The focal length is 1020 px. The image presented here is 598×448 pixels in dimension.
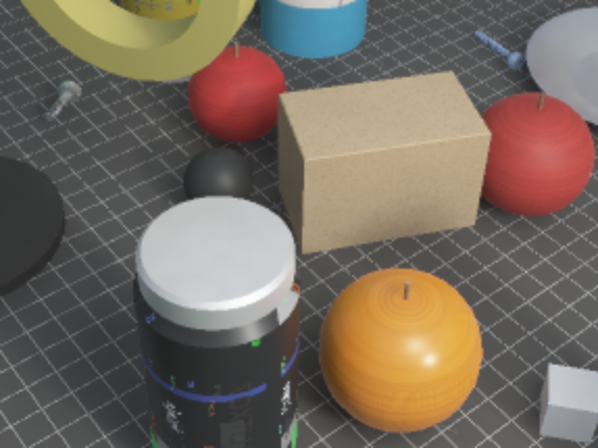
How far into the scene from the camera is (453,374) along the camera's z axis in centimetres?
44.2

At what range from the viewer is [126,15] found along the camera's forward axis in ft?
1.49

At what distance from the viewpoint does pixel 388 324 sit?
44.0 cm

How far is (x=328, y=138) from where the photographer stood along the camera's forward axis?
529 mm

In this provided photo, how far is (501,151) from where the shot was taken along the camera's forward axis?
55.0cm
